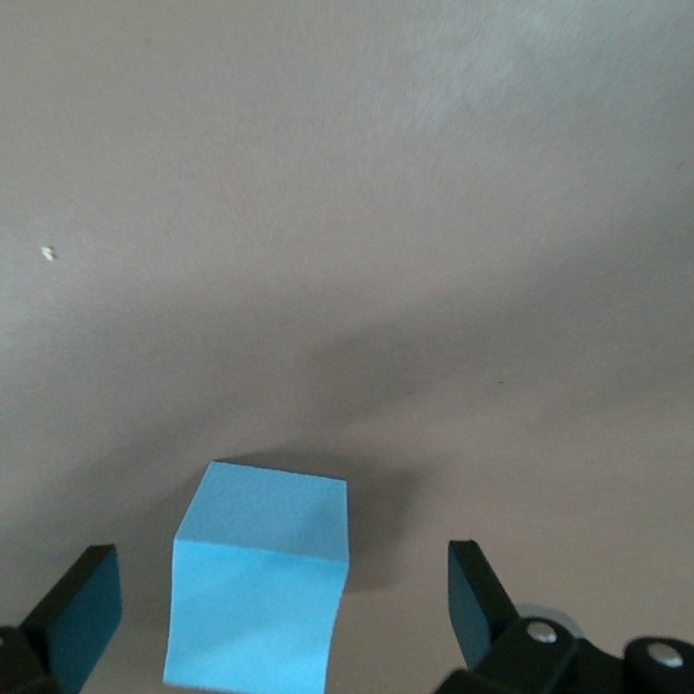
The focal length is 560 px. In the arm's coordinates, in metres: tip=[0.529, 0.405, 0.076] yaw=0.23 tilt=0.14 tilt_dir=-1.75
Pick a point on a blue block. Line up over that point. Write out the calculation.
Blue block: pixel (256, 584)
Where the gripper would land: (303, 447)
Offset right in the picture ≈ -0.011 m
Offset up in the picture ≈ -0.022 m
Picture right, in the arm's axes = (cos(yaw), sin(yaw)) = (cos(0.23), sin(0.23)) = (0.974, 0.228)
Picture up, in the arm's axes = (-sin(yaw), cos(yaw)) = (-0.228, 0.974)
Move = offset right × picture right + offset up × picture up = -0.011 × (0.974, 0.228) + (-0.022) × (-0.228, 0.974) = (-0.006, -0.024) m
Target = tip + move = (0.529, 0.405) + (-0.006, -0.024) = (0.523, 0.381) m
Length of the move = √((-0.006)² + (-0.024)²) = 0.025 m
Lined up to begin with (within 0.02 m)? 0.025 ≥ 0.02, so no
